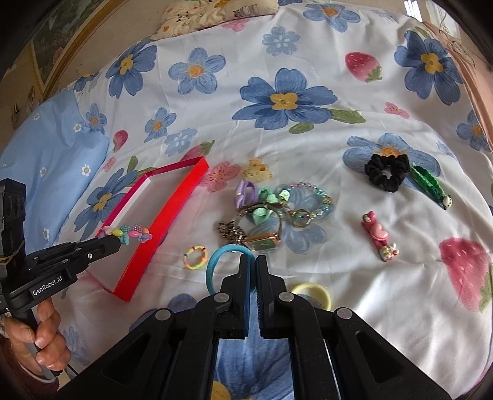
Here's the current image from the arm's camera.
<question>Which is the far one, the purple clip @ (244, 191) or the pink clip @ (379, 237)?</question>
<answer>the purple clip</answer>
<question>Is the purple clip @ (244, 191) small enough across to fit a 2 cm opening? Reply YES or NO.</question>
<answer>NO</answer>
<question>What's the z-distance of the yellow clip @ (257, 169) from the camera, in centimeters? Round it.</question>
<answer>around 28 cm</answer>
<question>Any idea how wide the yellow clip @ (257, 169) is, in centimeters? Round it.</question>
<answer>around 4 cm</answer>
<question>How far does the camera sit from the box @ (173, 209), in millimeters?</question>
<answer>around 278 mm</answer>
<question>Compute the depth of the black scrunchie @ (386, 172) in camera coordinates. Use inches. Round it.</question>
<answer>around 8 in</answer>
